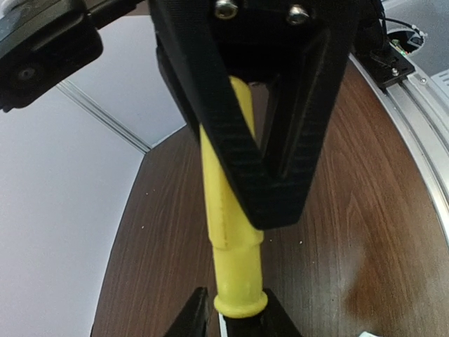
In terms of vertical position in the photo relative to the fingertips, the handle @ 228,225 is further up.
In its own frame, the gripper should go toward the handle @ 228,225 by 0 in left and 2 in up.
